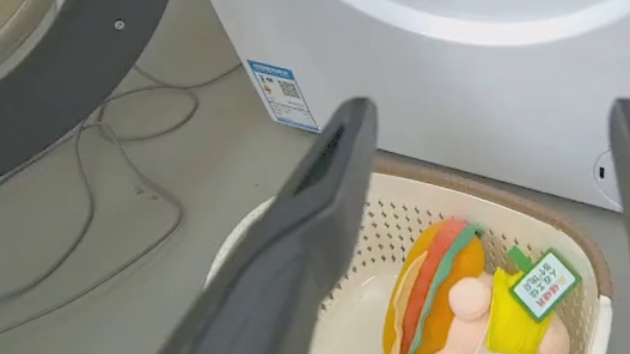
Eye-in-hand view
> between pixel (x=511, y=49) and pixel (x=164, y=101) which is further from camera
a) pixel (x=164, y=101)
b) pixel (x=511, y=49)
a
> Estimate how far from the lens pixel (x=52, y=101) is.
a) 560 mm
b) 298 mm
a
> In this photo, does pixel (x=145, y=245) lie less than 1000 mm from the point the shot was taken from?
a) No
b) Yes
b
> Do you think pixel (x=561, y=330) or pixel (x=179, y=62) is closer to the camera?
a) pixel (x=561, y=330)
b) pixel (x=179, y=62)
a
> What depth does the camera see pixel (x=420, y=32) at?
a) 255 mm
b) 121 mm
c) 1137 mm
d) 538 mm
d
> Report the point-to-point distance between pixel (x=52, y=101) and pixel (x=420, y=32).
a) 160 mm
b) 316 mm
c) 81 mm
b
